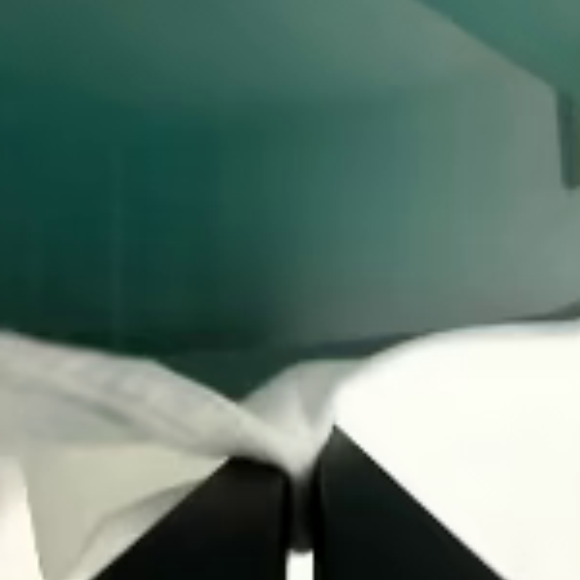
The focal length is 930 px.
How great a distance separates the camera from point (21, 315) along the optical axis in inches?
11.52

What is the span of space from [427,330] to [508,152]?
6.96 inches

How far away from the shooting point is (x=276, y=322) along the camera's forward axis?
397 millimetres

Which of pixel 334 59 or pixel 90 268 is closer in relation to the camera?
pixel 90 268

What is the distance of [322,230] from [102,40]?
14.3 centimetres

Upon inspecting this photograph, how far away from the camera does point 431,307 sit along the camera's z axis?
1.670ft

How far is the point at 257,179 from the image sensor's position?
1.304ft

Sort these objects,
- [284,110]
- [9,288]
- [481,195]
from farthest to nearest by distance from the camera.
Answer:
1. [481,195]
2. [284,110]
3. [9,288]

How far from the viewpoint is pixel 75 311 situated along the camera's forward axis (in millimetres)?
310

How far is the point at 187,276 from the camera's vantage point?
35.6cm

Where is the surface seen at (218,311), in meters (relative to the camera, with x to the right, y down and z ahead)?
(-0.028, 0.008, 0.367)

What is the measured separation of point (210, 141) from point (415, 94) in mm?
181

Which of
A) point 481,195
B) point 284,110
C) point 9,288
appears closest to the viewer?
point 9,288

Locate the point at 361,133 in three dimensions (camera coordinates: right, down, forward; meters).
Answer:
(0.036, -0.079, 0.469)

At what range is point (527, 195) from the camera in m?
0.635

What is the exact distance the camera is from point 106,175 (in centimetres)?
32.8

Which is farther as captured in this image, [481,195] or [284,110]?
[481,195]

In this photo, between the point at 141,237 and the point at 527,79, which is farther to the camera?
the point at 527,79

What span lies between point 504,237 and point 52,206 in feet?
1.186

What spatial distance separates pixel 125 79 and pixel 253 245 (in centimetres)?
8.9

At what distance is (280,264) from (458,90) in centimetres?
22.3

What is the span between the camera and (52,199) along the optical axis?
1.011 feet

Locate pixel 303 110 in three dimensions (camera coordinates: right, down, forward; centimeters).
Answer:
(0.6, -8.3, 42.8)
